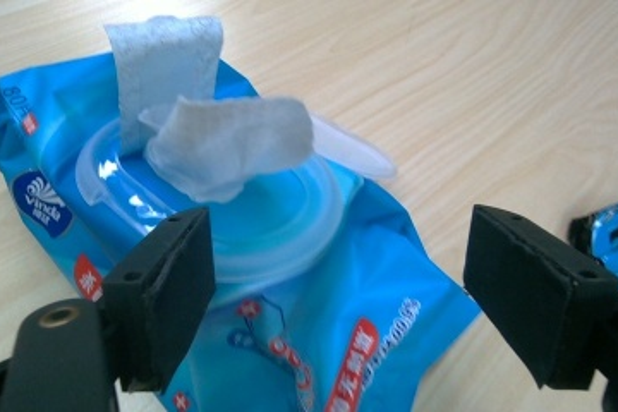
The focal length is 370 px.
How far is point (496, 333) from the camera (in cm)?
19.1
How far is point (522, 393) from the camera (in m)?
0.178
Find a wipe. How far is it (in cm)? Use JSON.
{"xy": [165, 47], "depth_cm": 12.2}
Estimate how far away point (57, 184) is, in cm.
12.8
